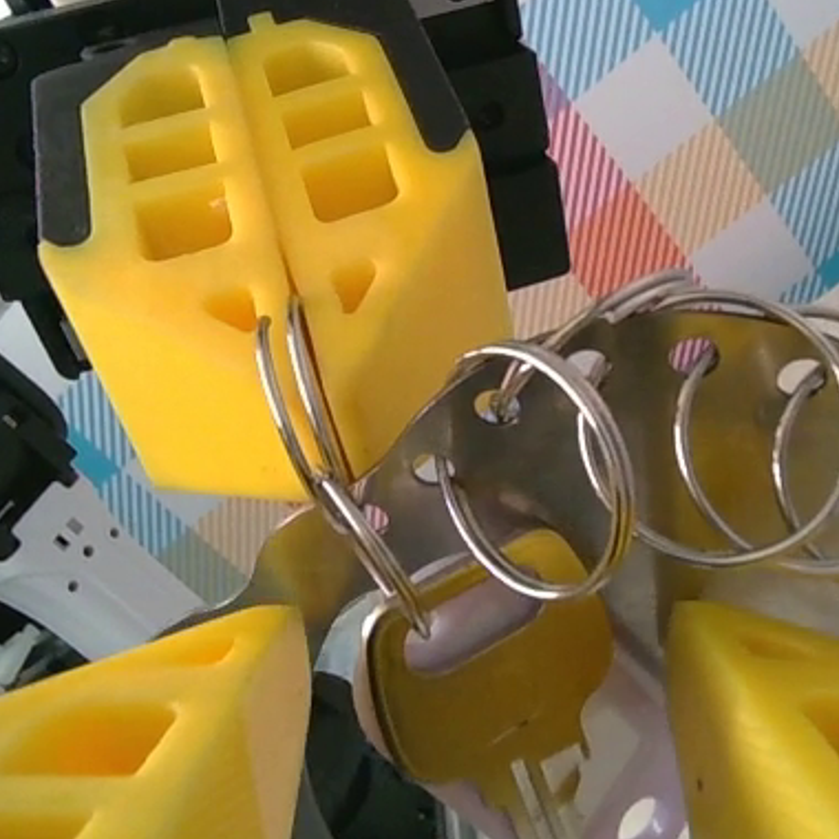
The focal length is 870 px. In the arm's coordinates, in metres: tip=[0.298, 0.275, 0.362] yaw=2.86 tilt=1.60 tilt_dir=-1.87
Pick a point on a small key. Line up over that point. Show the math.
Small key: pixel (478, 720)
Where the gripper would land: (484, 648)
Gap right in the picture ≈ -0.007 m
Gap up in the picture ≈ -0.001 m
Picture right, in the arm's axes = (cos(yaw), sin(yaw)) = (cos(2.86), sin(2.86)) = (-0.961, 0.278)
Picture up, in the arm's axes = (-sin(yaw), cos(yaw)) = (-0.278, -0.961)
Move = gap right · picture right + gap up · picture up = -0.007 · (-0.961, 0.278) + (-0.001) · (-0.278, -0.961) = (0.007, -0.001) m
New position = tip + move = (0.298, 0.275) + (0.007, -0.001) = (0.305, 0.274) m
Distance to move = √(0.007² + (-0.001)²) = 0.007 m
Lined up before the move (within 0.02 m)? 0.007 < 0.02, so yes
